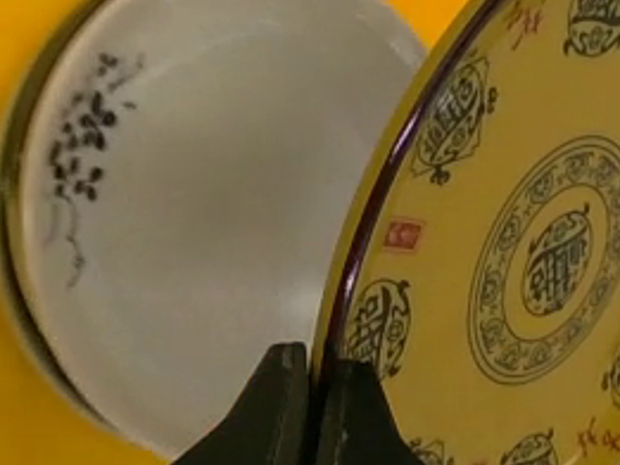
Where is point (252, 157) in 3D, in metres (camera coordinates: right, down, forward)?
(-0.017, -0.022, 0.280)

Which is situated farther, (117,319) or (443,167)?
(117,319)

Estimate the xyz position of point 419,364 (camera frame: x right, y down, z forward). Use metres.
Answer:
(0.021, 0.025, 0.173)

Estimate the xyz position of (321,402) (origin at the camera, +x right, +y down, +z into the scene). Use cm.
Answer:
(0.2, 2.2, 12.0)

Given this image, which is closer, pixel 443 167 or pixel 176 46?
pixel 443 167

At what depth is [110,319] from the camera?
251 mm

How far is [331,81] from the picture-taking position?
0.953ft

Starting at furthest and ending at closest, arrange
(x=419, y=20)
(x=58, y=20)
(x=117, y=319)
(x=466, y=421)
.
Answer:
(x=419, y=20) > (x=58, y=20) > (x=117, y=319) > (x=466, y=421)

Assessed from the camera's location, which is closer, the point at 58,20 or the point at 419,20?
the point at 58,20

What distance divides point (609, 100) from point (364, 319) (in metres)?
0.07

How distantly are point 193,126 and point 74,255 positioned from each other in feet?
0.17

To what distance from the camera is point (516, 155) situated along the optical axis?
0.17 metres

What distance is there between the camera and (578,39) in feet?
0.56

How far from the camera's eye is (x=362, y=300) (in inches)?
6.04

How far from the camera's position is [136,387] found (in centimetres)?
25.2

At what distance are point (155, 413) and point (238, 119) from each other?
88 millimetres

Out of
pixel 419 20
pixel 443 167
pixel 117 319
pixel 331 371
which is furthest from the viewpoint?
pixel 419 20

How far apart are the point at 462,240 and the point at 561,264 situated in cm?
3.6

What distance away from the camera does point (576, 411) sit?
0.710ft

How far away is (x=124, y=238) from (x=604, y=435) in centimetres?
13.5

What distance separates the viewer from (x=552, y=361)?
0.671 ft

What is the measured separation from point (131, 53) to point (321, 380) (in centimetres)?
14.7

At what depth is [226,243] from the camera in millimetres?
277
